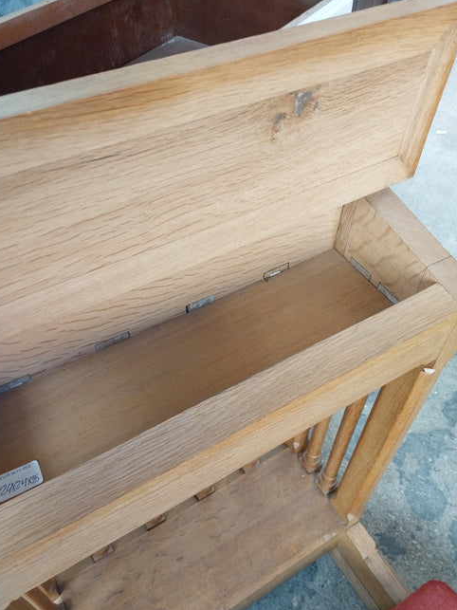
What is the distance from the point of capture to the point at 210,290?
70 centimetres

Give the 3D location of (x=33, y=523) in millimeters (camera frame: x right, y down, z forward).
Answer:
(-163, 183, 424)

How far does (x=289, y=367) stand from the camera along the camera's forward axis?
0.53 meters

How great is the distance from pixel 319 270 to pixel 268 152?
30 centimetres

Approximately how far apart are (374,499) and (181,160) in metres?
1.07

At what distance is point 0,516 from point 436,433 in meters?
1.18

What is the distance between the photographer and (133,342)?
26.0 inches

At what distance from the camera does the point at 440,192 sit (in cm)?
193

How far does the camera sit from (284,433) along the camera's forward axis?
0.56 m

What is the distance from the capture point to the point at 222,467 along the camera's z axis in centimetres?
52

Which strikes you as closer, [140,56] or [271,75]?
[271,75]

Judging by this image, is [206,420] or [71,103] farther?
[206,420]

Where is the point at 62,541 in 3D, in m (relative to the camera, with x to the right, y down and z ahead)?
(-0.14, 0.20, 0.44)

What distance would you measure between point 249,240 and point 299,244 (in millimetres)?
192

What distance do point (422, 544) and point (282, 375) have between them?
89 cm

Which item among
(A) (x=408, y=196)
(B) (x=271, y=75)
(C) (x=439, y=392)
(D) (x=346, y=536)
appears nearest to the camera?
(B) (x=271, y=75)

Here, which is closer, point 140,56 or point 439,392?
point 140,56

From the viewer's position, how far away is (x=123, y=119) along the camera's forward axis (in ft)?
1.24

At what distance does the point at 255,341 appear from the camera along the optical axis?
67cm

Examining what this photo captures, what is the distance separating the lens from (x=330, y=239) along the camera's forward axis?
769mm

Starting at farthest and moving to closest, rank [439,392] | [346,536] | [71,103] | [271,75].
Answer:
1. [439,392]
2. [346,536]
3. [271,75]
4. [71,103]

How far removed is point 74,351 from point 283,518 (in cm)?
62

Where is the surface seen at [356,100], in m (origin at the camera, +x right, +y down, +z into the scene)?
(0.13, -0.20, 0.51)
